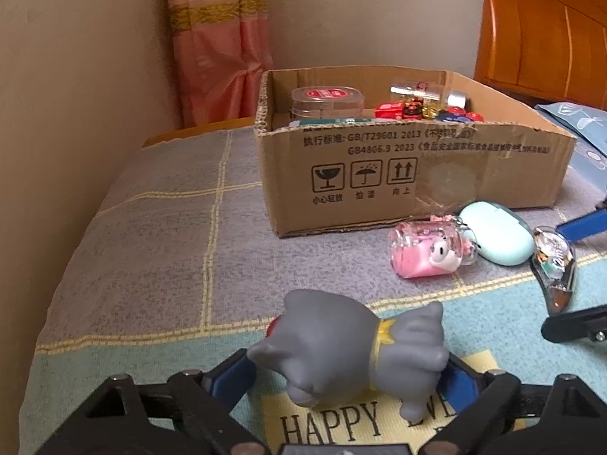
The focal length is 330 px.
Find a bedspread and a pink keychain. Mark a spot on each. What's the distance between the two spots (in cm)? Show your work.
Bedspread: at (180, 273), depth ~ 19.7 cm
Pink keychain: at (430, 248), depth ~ 18.4 cm
Difference in the image plane ~ 15.8 cm
Depth difference = 19.7 - 18.4 = 1.3 cm
Total distance = sqrt(difference in the image plane**2 + depth difference**2) = sqrt(15.8**2 + 1.3**2) = 15.9 cm
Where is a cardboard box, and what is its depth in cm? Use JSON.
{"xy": [327, 178], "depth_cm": 19.4}
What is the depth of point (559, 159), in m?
0.218
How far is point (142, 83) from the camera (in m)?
0.441
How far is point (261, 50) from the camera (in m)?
0.610
